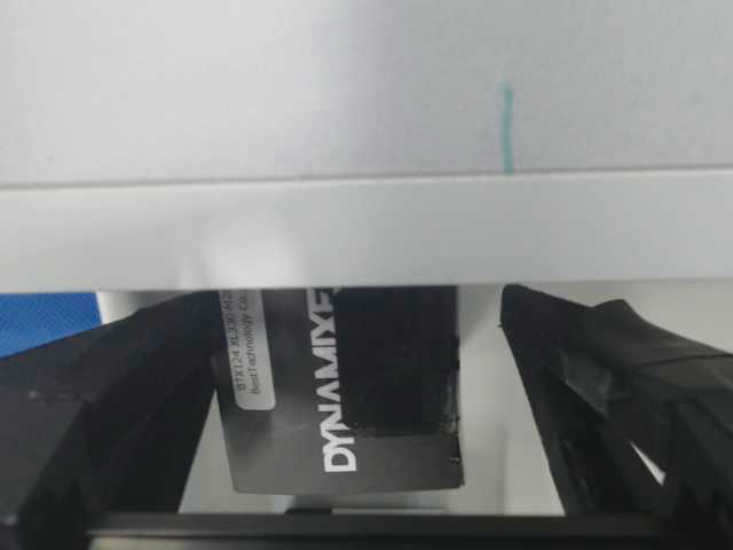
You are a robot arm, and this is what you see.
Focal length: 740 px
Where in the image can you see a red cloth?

not in the image

